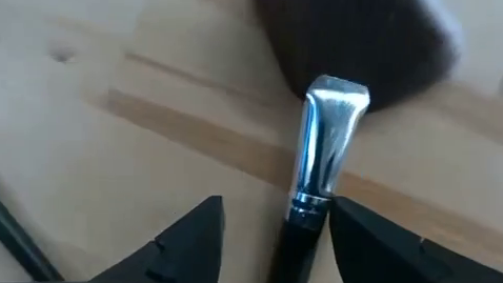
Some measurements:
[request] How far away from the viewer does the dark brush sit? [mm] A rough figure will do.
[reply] 96 millimeters.
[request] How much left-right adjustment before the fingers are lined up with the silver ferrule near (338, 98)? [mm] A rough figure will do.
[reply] Right: 15 millimeters.
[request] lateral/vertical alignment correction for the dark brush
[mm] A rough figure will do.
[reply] Right: 20 millimeters; up: 54 millimeters.
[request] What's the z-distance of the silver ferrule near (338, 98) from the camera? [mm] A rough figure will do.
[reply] 96 millimeters.
